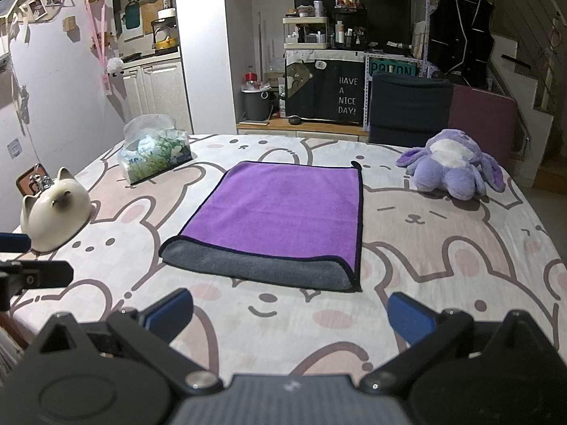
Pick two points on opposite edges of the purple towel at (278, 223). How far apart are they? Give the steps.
Physical size: about 30.1 cm
Edges: (189, 219), (361, 228)
Size in pixels = sqrt((361 - 189)^2 + (228 - 219)^2) = 172 px
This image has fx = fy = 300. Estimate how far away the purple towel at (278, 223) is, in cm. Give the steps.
Distance = focal length * physical size / size in pixels = 300 * 30.1 / 172 = 52.5 cm
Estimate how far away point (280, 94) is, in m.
2.391
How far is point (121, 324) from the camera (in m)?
0.076
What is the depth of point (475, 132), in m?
1.699
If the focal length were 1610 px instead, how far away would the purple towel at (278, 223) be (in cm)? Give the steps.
Distance = focal length * physical size / size in pixels = 1610 * 30.1 / 172 = 281.8 cm
